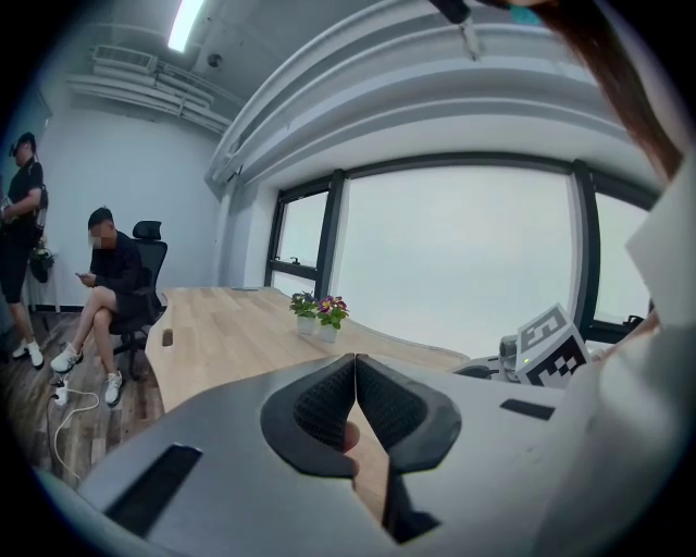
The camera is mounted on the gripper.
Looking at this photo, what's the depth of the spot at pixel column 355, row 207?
49 inches from the camera.
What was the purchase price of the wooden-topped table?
The photo cannot show that.
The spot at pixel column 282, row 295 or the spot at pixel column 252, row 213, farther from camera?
It's the spot at pixel column 252, row 213.
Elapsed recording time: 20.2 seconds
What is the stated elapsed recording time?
20.2 seconds
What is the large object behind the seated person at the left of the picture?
It is a black office chair with a headrest.
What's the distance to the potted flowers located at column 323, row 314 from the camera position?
It's 20 inches away.
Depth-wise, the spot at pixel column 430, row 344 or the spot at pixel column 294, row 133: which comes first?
The spot at pixel column 430, row 344 is closer to the camera.
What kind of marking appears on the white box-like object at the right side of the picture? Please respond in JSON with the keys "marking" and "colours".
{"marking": "blocky square pattern", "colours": ["black", "white"]}
